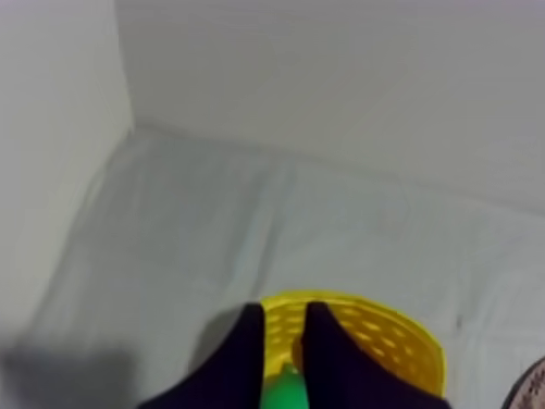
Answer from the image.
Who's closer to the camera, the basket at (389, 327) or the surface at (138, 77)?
basket at (389, 327)
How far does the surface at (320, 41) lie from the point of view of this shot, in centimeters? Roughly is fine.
50
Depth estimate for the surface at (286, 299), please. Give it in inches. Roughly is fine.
15
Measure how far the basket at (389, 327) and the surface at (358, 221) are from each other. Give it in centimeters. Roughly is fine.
19
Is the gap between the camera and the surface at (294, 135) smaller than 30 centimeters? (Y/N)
N
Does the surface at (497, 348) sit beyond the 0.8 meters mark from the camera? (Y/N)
N
